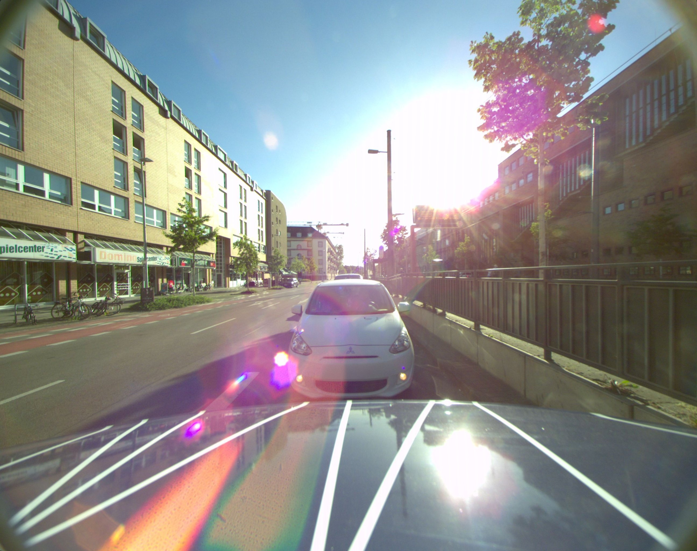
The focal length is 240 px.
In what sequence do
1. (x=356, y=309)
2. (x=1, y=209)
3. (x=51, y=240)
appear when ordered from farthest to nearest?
(x=51, y=240) > (x=1, y=209) > (x=356, y=309)

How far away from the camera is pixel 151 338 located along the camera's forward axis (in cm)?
748

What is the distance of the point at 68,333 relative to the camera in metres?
8.55

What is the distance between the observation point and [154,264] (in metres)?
21.1

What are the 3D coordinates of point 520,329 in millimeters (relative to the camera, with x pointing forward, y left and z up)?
(2865, -1998, -600)

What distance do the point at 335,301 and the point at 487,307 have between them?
2.66 metres

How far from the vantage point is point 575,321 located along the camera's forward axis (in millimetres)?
2153

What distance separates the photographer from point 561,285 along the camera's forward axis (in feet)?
7.64

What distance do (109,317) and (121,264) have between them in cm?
831

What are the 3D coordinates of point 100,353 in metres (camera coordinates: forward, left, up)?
(5.94, 6.06, -1.83)

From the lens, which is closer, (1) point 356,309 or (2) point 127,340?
(1) point 356,309

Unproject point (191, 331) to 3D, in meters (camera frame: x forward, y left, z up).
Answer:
(8.28, 5.37, -1.79)

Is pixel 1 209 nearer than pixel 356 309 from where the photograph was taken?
No

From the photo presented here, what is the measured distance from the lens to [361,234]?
44.0m

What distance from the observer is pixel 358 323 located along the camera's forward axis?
3418 mm

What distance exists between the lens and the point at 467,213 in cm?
5671

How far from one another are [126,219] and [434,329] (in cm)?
2443

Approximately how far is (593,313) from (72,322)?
16.4m

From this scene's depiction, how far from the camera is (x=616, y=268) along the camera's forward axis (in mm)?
25000

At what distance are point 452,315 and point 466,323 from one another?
68 cm

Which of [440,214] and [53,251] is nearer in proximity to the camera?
[440,214]

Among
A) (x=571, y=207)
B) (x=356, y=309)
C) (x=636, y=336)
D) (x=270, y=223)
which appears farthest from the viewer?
(x=270, y=223)

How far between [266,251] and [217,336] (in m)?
46.3
